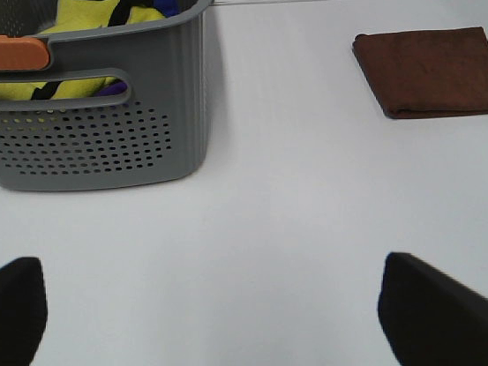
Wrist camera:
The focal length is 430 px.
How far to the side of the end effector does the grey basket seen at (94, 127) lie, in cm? left: 9.4 centimetres
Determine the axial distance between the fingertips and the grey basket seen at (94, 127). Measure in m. 0.254 metres
